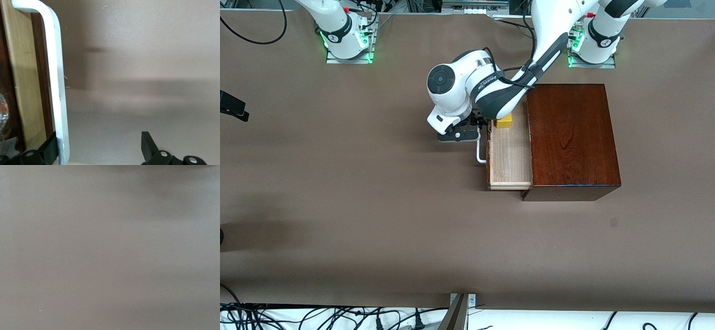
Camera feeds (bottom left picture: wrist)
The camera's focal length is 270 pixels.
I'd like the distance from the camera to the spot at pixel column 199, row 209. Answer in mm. Approx. 603 millimetres
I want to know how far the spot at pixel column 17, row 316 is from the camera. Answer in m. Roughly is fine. Approx. 0.57 metres
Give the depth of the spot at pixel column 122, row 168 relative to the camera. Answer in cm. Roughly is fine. Approx. 57 centimetres
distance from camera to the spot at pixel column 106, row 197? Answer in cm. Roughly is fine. Approx. 57 centimetres
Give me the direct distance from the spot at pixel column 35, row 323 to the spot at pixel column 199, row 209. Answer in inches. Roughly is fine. Approx. 17 inches
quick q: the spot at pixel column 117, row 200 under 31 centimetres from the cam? No
